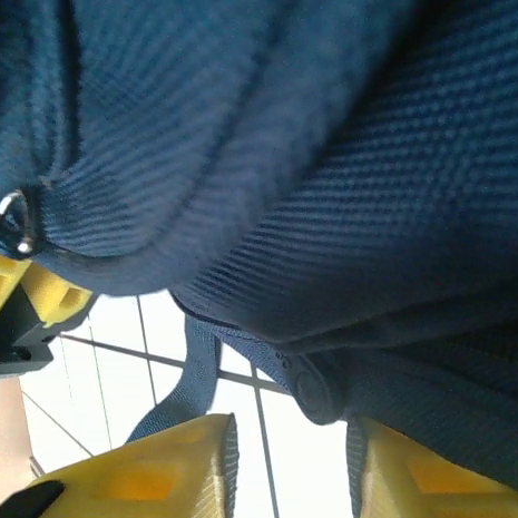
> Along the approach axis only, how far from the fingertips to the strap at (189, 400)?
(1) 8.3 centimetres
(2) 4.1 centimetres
(1) 8.3 centimetres
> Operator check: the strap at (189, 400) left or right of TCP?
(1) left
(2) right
(1) left
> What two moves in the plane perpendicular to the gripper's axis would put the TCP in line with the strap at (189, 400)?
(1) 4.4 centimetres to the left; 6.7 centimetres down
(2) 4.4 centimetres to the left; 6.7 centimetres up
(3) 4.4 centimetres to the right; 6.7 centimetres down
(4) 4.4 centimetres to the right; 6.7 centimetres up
(1) 4.4 centimetres to the left; 6.7 centimetres down
